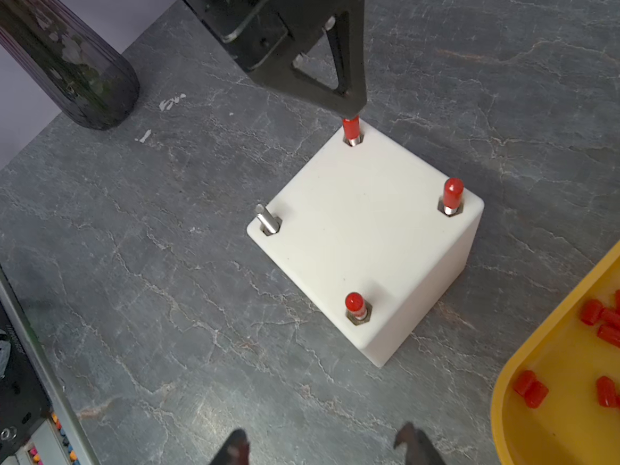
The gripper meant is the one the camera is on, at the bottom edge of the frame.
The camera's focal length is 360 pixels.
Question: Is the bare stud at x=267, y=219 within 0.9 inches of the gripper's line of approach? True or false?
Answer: false

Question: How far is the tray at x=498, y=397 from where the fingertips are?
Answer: 6.1 inches

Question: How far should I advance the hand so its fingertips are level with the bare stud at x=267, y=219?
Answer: 5.8 inches

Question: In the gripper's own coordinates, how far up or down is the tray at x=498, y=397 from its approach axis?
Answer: 3.1 inches down

